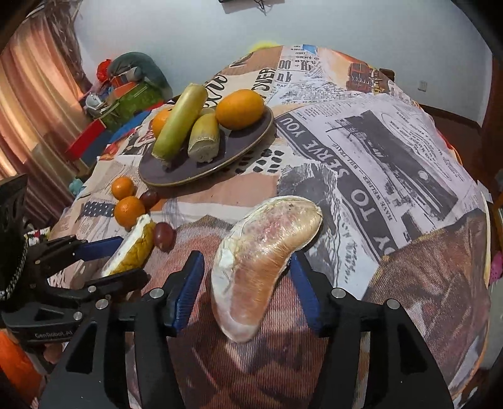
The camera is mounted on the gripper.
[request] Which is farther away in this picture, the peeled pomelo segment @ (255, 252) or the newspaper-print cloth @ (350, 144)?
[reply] The farther one is the newspaper-print cloth.
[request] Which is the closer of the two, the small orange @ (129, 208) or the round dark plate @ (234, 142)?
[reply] I'd say the small orange.
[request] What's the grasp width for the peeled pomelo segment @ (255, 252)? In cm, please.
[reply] It's about 4.2 centimeters across.
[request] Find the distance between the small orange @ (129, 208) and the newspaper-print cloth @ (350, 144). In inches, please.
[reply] Best guess: 9.5 inches.
